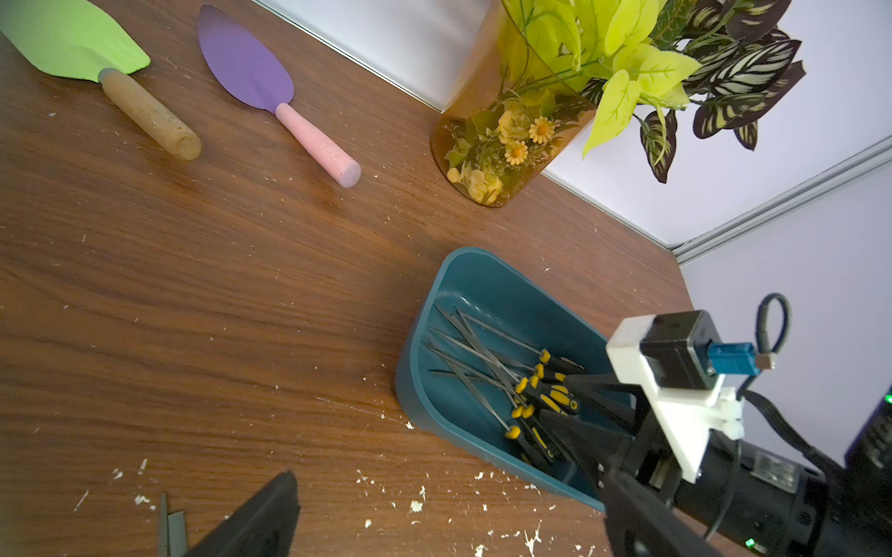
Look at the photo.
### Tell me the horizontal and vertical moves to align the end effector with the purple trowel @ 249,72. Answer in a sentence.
Relative to where the gripper currently aims, the purple trowel @ 249,72 lies 198 millimeters to the left and 139 millimeters up.

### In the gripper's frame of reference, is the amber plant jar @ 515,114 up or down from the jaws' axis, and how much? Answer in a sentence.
The up/down move of the end effector in its own frame that lines it up with the amber plant jar @ 515,114 is 105 millimeters up.

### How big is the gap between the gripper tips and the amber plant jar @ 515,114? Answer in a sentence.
The amber plant jar @ 515,114 sits 345 millimeters from the gripper's fingertips.

